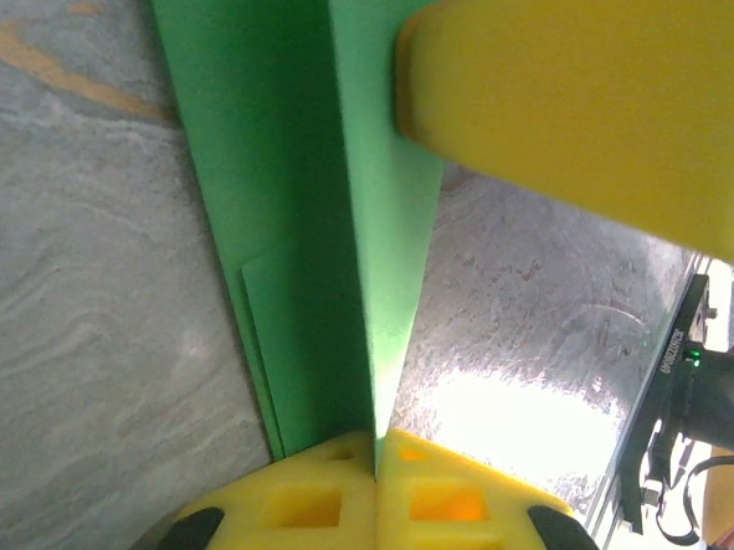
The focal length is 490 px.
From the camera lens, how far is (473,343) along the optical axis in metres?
0.13

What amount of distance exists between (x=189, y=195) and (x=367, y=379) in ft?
0.14

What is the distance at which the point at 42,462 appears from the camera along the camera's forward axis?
56mm

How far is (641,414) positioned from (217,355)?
0.29 m

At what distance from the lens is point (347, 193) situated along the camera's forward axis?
6.9 centimetres

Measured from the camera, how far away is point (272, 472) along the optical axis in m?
0.07

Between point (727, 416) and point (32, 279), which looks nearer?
point (32, 279)

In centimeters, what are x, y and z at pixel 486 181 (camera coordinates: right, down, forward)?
(3.0, -2.4, 12.3)

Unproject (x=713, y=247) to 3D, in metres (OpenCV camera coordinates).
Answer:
(0.033, -0.003, 0.045)

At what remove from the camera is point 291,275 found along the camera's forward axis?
0.245 ft

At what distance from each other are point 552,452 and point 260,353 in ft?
0.49

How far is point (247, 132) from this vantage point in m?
0.07

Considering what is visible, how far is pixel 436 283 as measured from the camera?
0.11 metres

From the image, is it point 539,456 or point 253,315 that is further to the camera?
point 539,456

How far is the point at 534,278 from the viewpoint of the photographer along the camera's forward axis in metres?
0.15

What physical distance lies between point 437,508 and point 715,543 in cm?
83.3

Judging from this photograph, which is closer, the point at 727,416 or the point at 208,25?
the point at 208,25

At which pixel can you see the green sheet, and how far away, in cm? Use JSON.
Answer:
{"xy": [296, 225], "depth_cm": 7.2}
